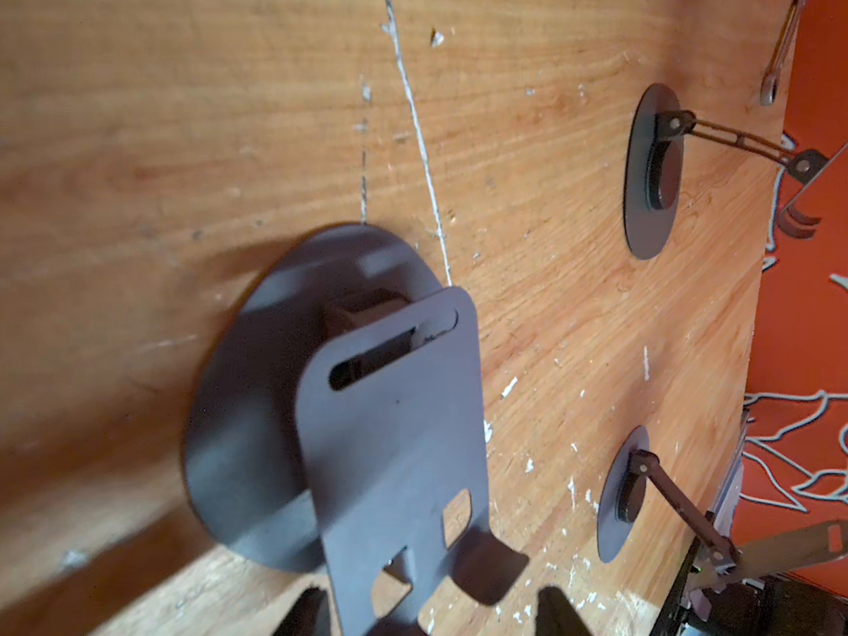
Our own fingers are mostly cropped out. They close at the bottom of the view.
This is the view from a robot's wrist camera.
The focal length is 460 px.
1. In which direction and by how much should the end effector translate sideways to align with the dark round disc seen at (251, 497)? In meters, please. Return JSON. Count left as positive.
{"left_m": 0.040}
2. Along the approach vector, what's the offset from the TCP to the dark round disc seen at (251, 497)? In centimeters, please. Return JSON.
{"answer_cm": 1.6}
